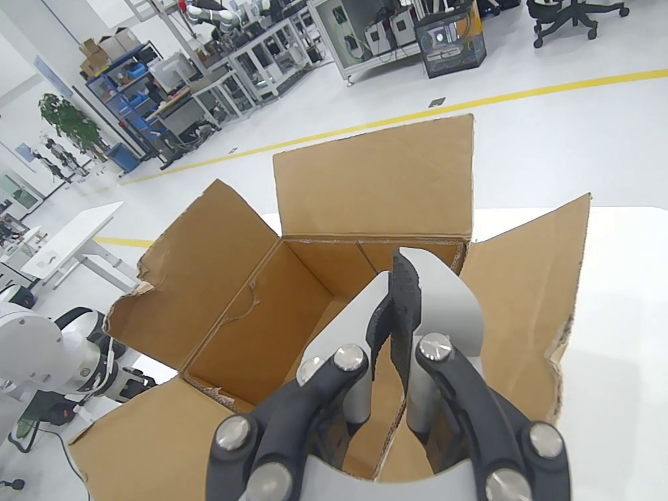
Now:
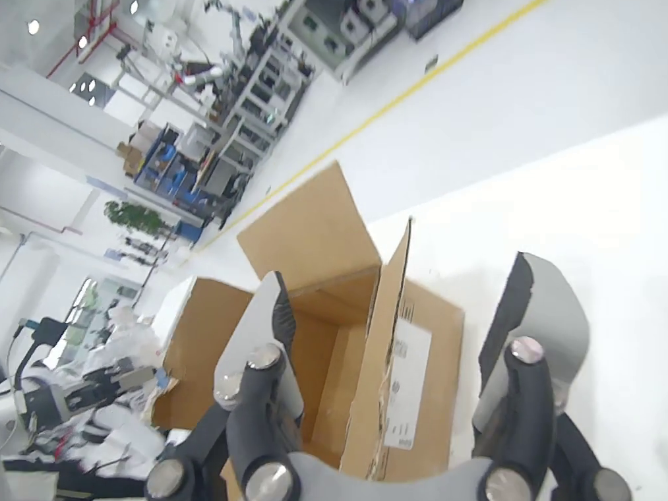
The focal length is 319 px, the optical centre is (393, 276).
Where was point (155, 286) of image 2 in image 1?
[60, 203]
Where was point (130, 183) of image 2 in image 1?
[81, 84]
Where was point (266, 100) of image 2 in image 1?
[264, 64]
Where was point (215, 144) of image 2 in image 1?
[192, 82]
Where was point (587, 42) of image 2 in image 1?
[573, 140]
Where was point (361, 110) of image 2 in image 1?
[357, 113]
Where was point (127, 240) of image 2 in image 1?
[49, 142]
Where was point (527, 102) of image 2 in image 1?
[510, 167]
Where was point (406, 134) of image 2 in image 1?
hidden
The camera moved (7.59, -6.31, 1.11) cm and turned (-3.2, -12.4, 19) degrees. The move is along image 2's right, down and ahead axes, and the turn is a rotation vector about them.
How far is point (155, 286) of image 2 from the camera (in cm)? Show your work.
Same point in image 1: (60, 203)
Lens distortion: too large to triangulate
Estimated depth ~ 580.2 cm
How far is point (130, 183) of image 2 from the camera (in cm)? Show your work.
Same point in image 1: (81, 84)
Lens distortion: too large to triangulate
Estimated depth ~ 490.6 cm
